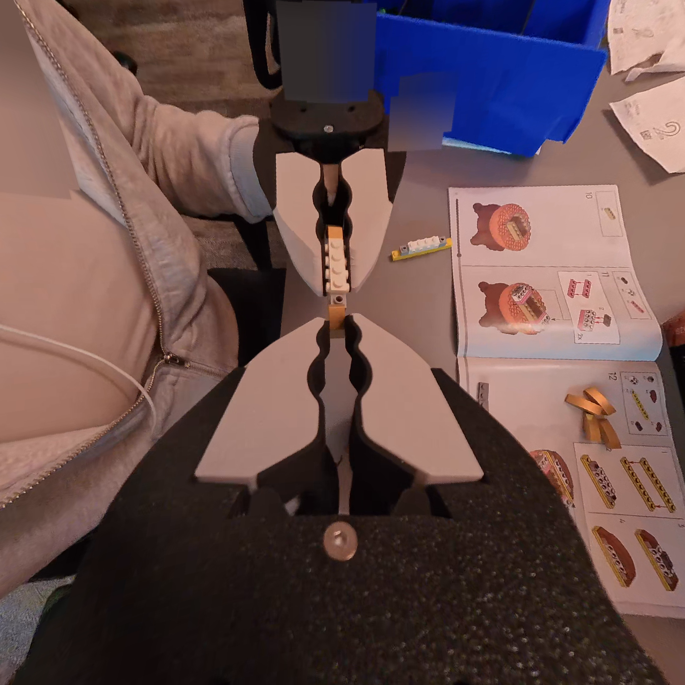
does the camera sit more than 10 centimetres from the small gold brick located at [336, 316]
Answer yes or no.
Yes.

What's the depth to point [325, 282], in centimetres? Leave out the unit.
15.5

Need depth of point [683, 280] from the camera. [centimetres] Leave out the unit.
28.0

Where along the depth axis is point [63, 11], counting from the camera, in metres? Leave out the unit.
0.220

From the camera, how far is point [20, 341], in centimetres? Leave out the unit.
17.0

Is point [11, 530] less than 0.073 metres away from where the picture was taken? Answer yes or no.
No.

